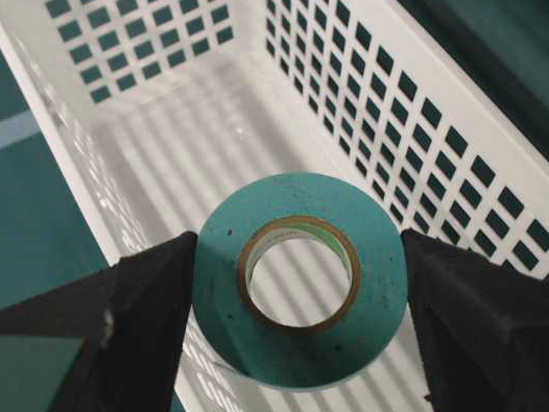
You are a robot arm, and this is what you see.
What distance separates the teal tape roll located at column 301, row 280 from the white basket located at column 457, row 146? 11.1cm
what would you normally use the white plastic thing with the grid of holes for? storing and organizing small items
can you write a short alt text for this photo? a gripper holds a round item above an empty-looking container with holes in its sides.
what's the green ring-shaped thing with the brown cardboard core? it's a roll of tape.
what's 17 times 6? 17 times 6 is 102.
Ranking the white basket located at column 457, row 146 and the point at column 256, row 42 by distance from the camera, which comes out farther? The point at column 256, row 42
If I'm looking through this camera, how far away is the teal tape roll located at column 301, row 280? 33.8cm
